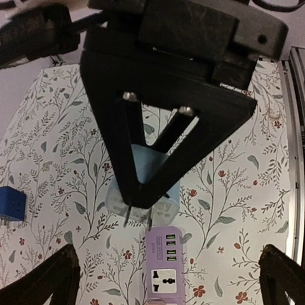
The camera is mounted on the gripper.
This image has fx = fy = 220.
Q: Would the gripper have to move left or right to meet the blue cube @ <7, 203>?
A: left
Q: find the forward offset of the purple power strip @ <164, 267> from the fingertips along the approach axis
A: approximately 4 inches
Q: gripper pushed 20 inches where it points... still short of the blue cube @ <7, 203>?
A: no
